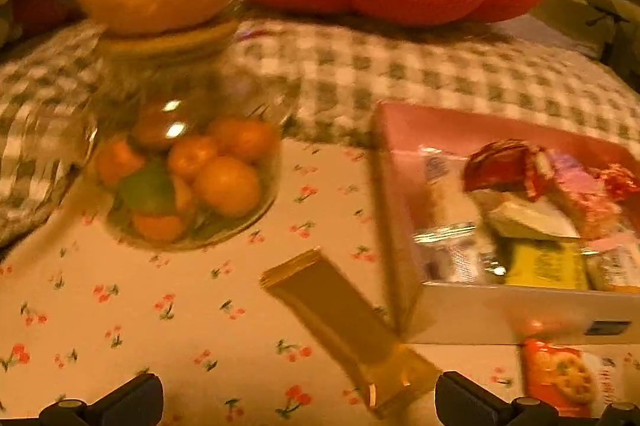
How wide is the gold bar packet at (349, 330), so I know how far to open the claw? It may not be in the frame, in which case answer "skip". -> About 3 centimetres
